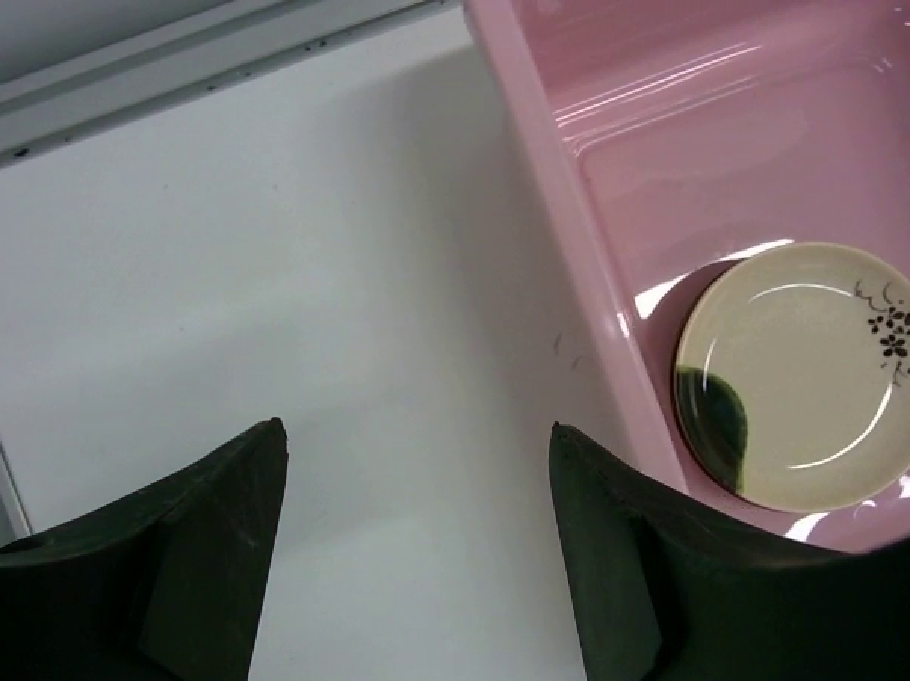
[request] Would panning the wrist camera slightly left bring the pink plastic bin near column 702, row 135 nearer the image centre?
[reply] No.
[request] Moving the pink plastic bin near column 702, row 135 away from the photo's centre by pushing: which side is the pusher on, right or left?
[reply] Left.
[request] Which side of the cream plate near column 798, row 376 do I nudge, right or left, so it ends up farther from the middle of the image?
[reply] Left.
